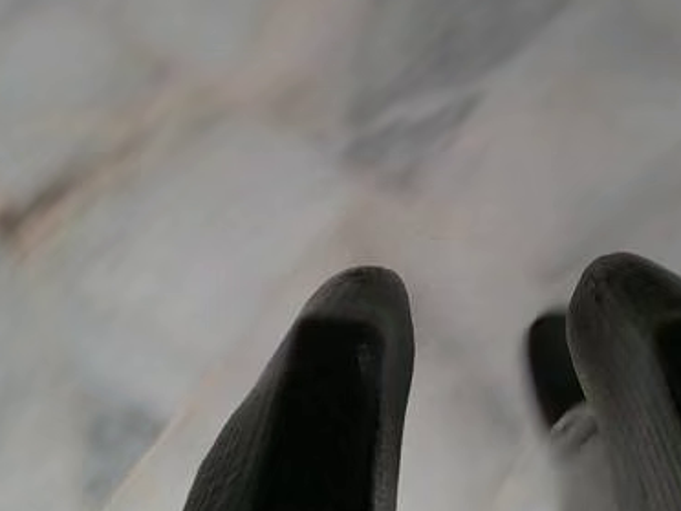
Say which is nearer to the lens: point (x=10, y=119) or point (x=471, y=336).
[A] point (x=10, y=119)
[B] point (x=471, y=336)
B

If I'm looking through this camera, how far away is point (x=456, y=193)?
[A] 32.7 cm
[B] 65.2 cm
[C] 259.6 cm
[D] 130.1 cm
B

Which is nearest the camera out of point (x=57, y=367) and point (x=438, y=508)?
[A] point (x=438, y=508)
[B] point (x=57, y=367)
A

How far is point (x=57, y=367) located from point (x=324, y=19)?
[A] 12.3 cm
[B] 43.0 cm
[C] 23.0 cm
B

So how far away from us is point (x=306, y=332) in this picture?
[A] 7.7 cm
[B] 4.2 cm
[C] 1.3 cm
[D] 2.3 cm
A

